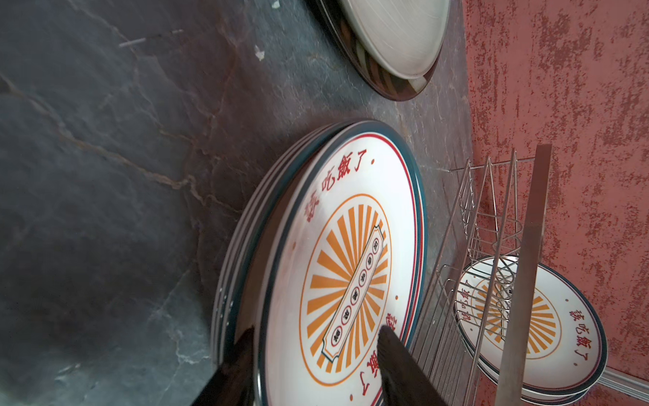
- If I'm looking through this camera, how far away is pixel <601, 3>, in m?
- Maybe 0.315 m.
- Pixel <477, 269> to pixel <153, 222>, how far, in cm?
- About 47.1 cm apart.
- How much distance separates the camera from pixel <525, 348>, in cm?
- Approximately 19.3 cm.
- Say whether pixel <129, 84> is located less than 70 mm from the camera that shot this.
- No
